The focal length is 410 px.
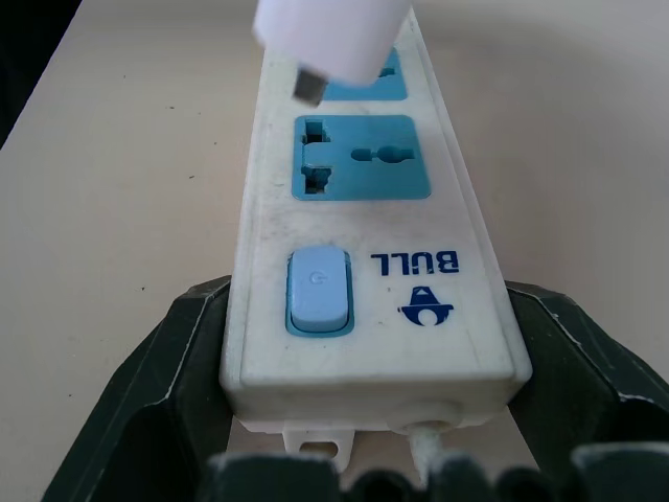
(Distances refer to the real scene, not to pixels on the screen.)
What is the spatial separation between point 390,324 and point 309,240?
25mm

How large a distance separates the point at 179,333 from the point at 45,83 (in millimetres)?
170

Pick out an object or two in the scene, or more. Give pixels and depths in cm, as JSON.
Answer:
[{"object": "rigid power strip", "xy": [356, 224], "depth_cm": 8.9}]

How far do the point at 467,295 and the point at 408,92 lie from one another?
71 millimetres

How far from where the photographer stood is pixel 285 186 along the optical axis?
3.80 inches

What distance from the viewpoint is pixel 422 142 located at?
108mm

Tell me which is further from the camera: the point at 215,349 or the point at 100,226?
the point at 100,226

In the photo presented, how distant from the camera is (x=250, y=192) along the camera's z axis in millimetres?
96

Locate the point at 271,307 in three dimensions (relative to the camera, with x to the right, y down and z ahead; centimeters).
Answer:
(-1.1, 1.1, 7.7)

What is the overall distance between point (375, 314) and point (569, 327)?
33 millimetres

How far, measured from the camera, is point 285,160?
0.336 ft

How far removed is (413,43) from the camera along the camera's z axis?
0.462 feet

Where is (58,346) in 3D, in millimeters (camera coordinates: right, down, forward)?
(-72, 26, 109)

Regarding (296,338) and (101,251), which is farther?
(101,251)

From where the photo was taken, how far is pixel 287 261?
0.083m

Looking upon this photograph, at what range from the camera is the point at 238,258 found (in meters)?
0.084

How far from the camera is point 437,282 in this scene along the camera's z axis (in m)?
0.080

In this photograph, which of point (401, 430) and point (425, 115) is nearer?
point (401, 430)
